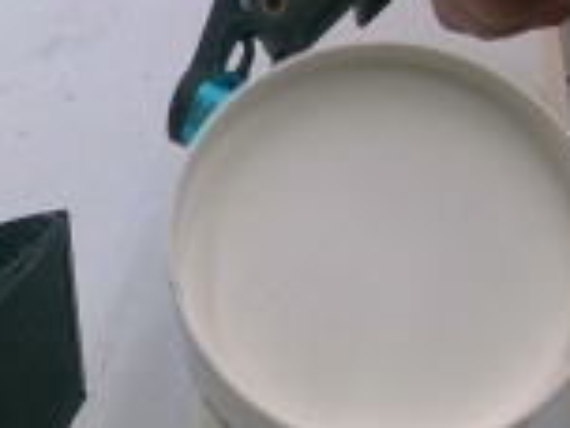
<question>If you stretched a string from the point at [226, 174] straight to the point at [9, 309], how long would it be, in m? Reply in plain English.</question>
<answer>Measured in 3D, the distance from the point at [226, 174] to the point at [9, 309] is 0.027 metres.</answer>
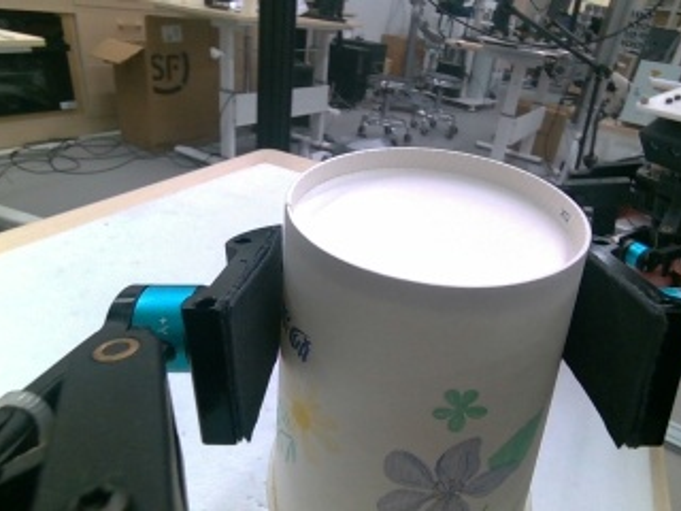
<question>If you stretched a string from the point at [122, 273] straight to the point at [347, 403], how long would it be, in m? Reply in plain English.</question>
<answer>Measured in 3D, the distance from the point at [122, 273] to the point at [347, 403] is 0.359 metres.</answer>
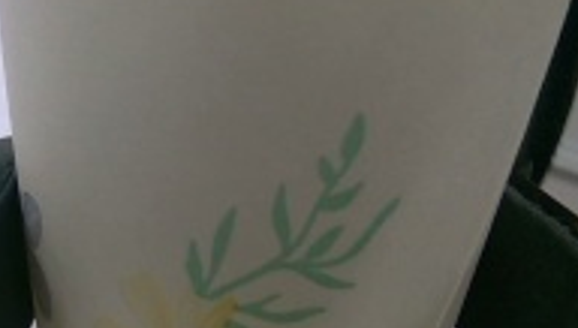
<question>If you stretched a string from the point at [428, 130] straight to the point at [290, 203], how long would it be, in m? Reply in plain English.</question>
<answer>Measured in 3D, the distance from the point at [428, 130] to the point at [290, 203] is 0.014 metres.</answer>
